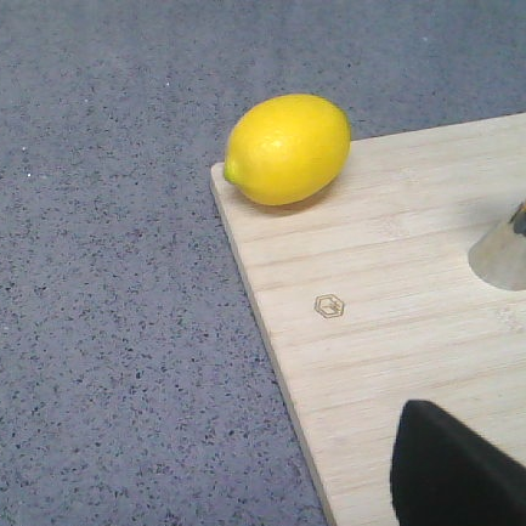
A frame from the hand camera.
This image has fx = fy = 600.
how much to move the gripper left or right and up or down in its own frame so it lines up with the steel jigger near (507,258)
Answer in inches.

Shift 7.1 in to the right and 1.7 in down.

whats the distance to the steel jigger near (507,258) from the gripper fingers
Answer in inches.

My estimate: 11.5 in.

